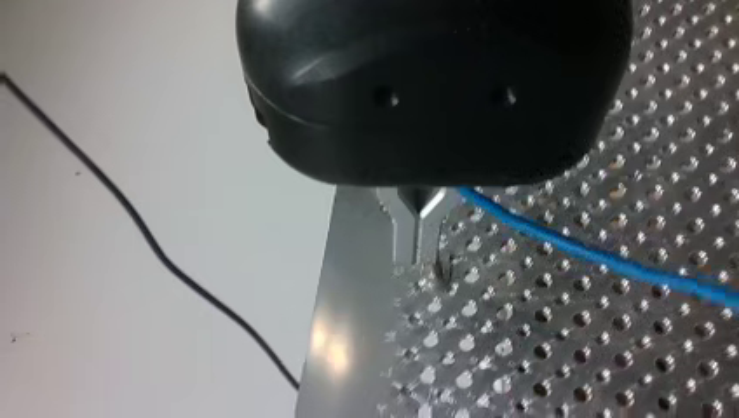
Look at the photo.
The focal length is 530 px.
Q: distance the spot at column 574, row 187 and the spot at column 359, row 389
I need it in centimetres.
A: 17.3 centimetres
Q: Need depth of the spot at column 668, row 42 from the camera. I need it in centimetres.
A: 34.6 centimetres
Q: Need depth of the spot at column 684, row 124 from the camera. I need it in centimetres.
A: 32.2 centimetres
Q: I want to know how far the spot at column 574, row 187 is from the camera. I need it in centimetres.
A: 31.9 centimetres
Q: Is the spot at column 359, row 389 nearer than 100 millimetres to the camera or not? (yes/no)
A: No
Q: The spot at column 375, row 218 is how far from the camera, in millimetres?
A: 337 millimetres
